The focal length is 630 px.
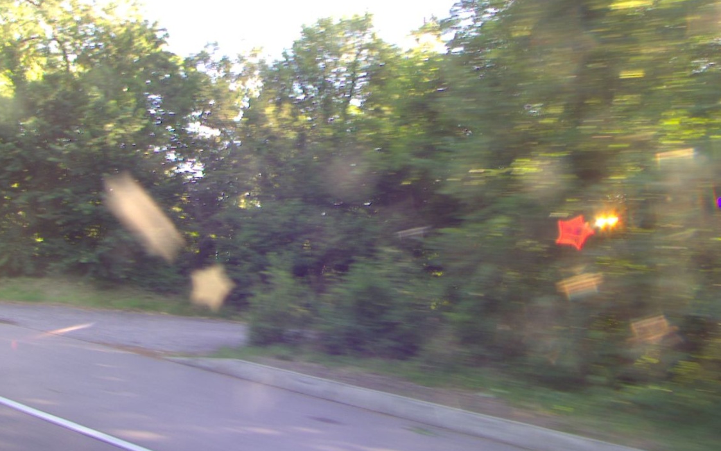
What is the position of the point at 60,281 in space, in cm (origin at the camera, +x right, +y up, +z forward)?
(-1012, -178, 2034)

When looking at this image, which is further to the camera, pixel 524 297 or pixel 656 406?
pixel 524 297

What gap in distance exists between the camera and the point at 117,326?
1511cm

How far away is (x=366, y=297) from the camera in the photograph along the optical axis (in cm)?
1202

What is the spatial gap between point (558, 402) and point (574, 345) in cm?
157

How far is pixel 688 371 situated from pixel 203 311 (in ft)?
43.3

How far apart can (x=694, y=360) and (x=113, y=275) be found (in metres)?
16.6

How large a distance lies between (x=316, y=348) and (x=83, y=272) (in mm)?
12528

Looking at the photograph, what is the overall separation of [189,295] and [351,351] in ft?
32.4

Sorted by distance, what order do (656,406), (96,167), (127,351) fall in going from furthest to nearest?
(96,167), (127,351), (656,406)

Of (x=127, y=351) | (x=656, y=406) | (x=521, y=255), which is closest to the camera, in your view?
(x=656, y=406)

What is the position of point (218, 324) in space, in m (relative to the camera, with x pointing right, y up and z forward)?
(-3.97, -2.66, 17.24)

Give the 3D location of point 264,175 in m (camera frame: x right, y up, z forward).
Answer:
(-3.69, 1.82, 24.00)

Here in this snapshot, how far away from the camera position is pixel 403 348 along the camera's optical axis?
39.6 feet

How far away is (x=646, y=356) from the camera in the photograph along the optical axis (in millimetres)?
11830

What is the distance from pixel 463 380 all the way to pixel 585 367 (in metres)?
2.25

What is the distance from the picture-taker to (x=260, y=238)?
19.6 metres

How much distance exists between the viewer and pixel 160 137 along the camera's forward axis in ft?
74.1

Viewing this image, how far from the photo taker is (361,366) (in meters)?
11.4

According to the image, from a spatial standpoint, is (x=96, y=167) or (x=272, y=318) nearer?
(x=272, y=318)

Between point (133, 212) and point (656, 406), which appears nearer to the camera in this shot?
point (656, 406)

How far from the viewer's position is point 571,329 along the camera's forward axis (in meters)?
11.8

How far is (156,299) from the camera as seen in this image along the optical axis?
19727 mm
